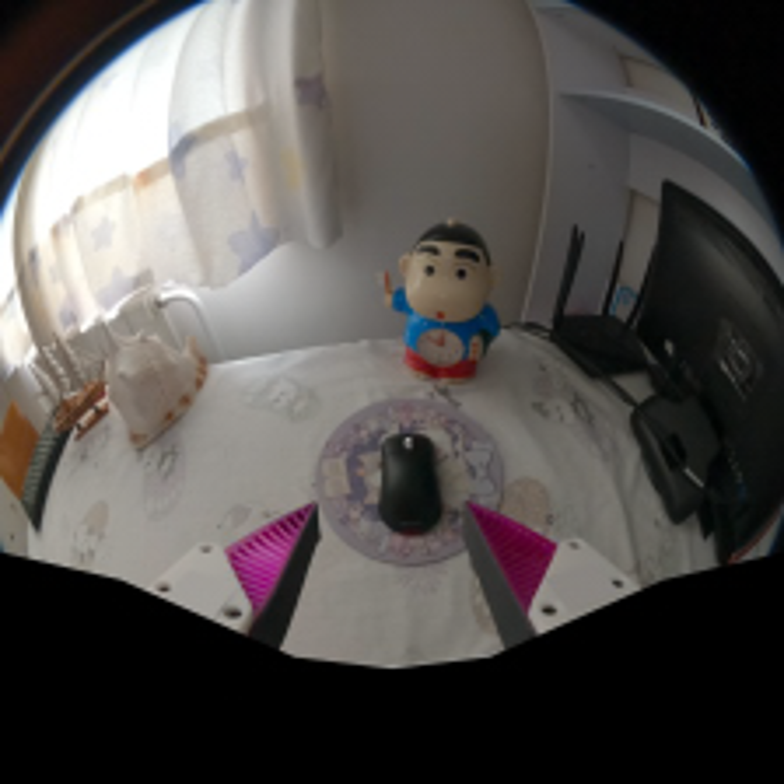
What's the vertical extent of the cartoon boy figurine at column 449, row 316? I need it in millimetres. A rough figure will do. around 214 millimeters
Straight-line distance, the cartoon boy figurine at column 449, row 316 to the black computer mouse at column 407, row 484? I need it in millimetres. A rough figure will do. around 195 millimeters
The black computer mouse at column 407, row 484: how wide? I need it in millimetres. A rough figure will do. around 61 millimeters
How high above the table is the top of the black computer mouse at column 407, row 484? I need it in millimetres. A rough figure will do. around 30 millimeters
